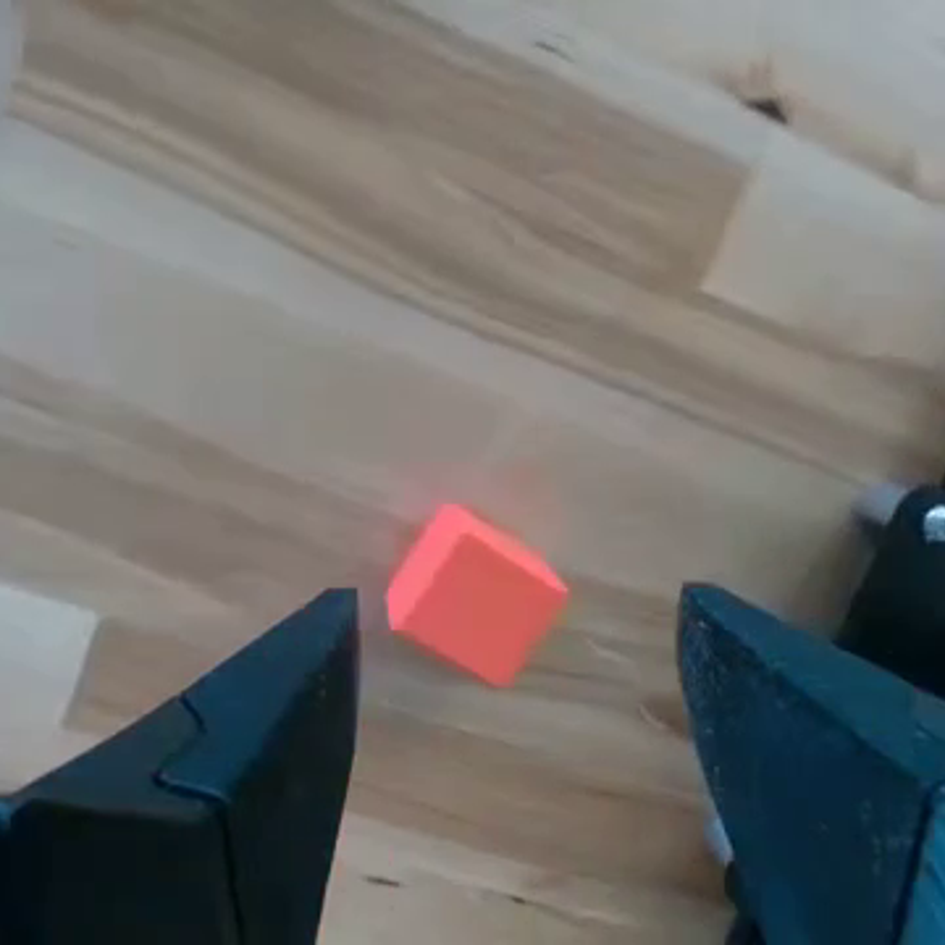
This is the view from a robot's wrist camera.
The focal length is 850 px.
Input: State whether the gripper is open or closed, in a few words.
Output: The gripper is open.
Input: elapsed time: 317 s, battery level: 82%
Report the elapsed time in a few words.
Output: 317 s
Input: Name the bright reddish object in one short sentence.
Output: It is a small block.
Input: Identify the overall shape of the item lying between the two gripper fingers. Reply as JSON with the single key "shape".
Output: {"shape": "cube"}
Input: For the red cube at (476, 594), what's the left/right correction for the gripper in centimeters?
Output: 0.4 to the left
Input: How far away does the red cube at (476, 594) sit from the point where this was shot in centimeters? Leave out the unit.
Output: 19.2
